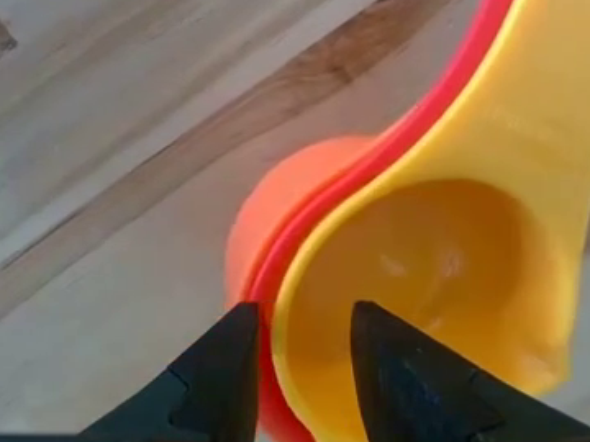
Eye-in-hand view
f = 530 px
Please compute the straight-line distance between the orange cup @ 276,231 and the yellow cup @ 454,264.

About 5.2 centimetres, straight-line.

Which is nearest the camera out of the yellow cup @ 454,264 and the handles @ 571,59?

The handles.

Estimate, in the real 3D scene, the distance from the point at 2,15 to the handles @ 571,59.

Estimated: 13.5 centimetres.

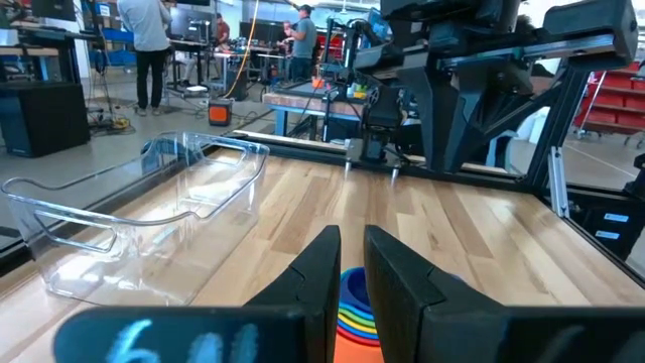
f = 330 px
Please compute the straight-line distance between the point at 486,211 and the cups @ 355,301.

About 46.2 centimetres, straight-line.

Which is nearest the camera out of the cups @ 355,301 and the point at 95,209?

The cups @ 355,301.

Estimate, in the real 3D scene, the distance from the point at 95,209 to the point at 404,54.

Estimated: 44.4 centimetres.

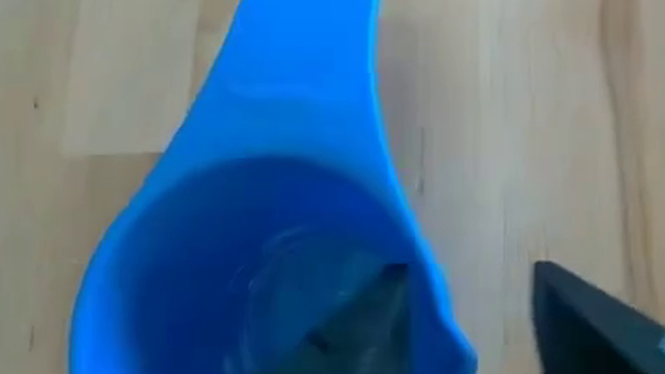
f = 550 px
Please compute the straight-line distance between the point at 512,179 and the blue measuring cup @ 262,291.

About 7.3 centimetres, straight-line.

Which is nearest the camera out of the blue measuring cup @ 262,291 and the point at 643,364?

The point at 643,364.

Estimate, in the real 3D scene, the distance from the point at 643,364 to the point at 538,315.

Estimated: 3.6 centimetres.

